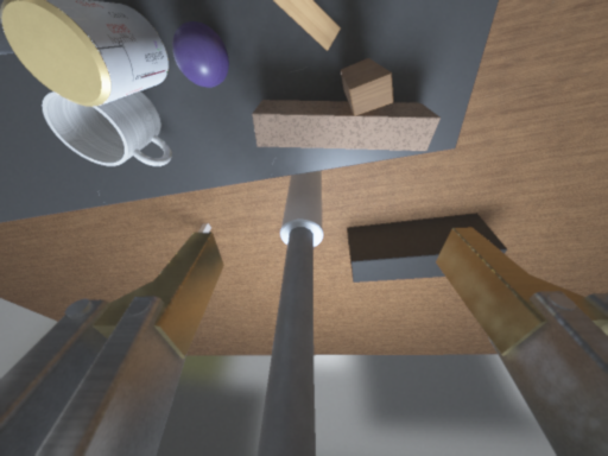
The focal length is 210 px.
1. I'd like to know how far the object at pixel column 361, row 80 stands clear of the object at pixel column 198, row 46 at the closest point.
13.0 cm
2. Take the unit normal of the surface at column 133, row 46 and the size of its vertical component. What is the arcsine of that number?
0 degrees
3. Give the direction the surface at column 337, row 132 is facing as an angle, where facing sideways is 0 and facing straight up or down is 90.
90 degrees
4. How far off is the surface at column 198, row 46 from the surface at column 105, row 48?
7.7 cm
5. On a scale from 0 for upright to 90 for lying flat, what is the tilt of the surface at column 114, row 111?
0 degrees
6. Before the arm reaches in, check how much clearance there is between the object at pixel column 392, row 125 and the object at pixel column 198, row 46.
4.5 cm
